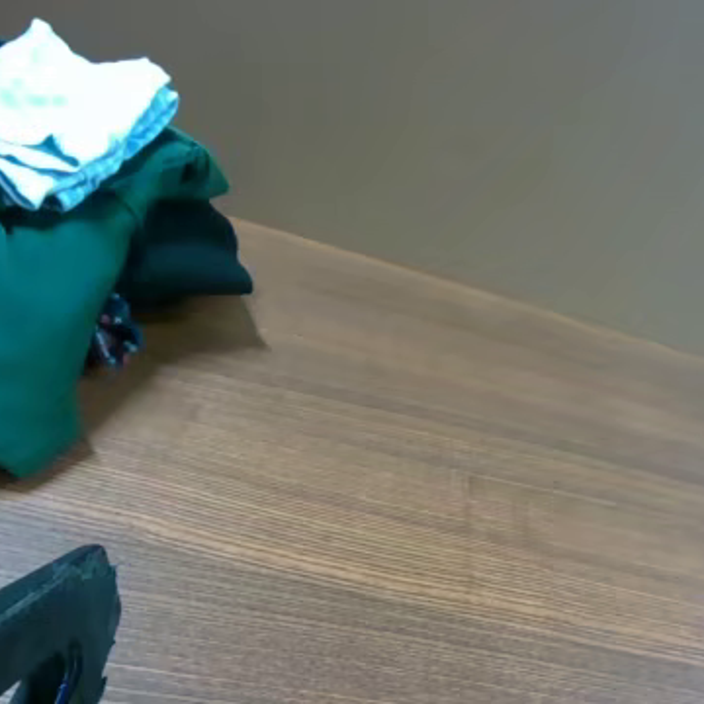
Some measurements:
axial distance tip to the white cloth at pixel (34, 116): 272 millimeters
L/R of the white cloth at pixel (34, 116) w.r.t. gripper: left
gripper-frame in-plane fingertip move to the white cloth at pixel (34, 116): left 203 millimeters, then up 40 millimeters
